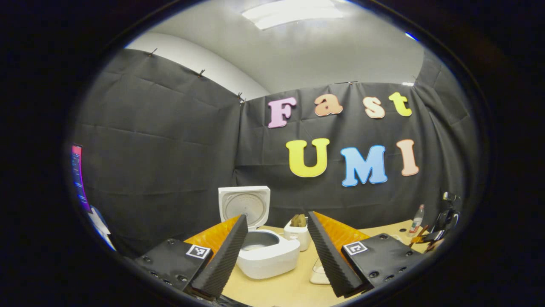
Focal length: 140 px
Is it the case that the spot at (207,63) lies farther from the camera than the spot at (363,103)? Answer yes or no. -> Yes.
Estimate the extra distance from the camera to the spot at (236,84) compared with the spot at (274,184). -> ~46.4 inches.
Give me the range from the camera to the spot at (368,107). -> ~34.8 inches.
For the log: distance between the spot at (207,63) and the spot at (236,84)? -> ~31.4 inches.
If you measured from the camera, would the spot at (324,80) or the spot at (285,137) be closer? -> The spot at (285,137).
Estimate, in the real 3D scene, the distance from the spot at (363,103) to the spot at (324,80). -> ~84.3 inches.
